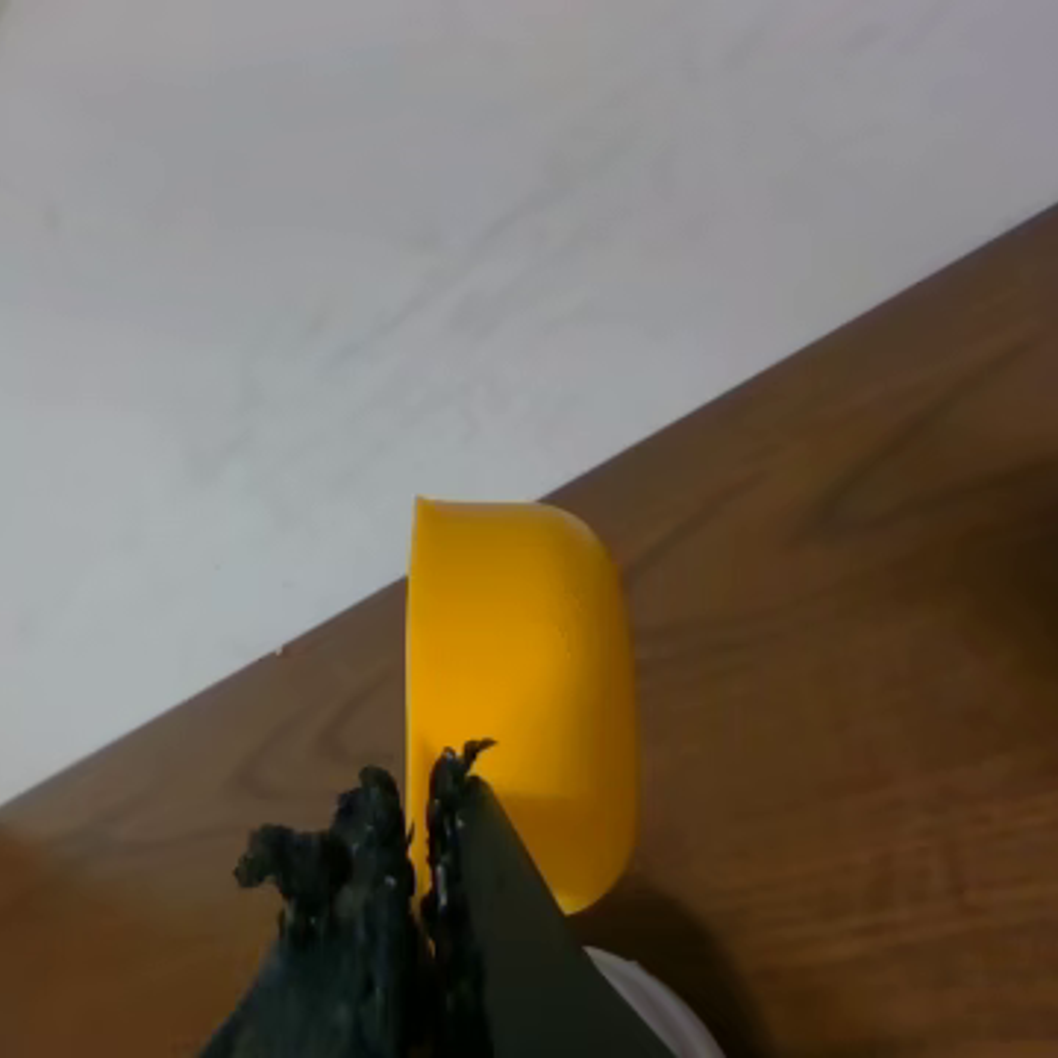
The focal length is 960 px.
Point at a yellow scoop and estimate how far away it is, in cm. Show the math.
Location: (521, 671)
Endpoints: (409, 706), (633, 706)
Size in pixels = 633 − 409 = 224 px
Actual size ≈ 2.9 cm
Distance from the camera = focal length × actual size ÷ size in pixels = 960 × 2.9 ÷ 224 = 12.4 cm
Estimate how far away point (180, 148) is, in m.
0.422
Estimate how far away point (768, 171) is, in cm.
39.3
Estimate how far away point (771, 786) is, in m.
0.334
